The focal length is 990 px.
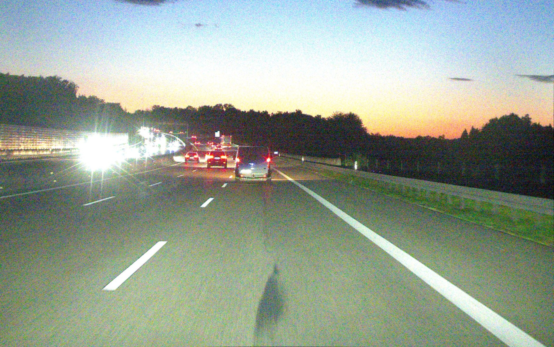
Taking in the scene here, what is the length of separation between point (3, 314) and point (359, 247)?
844 cm

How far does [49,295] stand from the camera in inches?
425

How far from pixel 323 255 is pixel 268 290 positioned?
3902mm

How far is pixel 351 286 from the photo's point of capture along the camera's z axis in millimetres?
11609

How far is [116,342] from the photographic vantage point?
26.7ft

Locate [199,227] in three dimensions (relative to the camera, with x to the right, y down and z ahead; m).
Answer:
(-1.60, 1.20, 20.94)

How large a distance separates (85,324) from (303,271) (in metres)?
4.63

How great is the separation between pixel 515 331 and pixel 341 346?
185 centimetres

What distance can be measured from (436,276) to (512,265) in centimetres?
191

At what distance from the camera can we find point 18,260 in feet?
46.0

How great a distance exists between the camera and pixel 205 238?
18.2 meters

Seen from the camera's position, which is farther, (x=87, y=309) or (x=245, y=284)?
(x=245, y=284)

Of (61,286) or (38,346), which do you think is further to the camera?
(61,286)

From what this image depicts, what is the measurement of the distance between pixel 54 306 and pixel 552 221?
1469cm

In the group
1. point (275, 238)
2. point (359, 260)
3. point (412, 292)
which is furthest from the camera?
point (275, 238)

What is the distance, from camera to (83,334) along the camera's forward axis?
8.42 m

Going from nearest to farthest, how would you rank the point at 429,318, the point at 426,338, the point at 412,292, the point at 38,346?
the point at 38,346, the point at 426,338, the point at 429,318, the point at 412,292

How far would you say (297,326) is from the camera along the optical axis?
9013 millimetres

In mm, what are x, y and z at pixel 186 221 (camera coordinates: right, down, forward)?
(-2051, 1172, 22838)

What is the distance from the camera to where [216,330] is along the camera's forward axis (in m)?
8.78

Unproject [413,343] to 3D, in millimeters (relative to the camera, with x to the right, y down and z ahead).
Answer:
(1153, 1427, 8228)

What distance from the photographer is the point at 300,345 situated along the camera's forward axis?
8.08 m
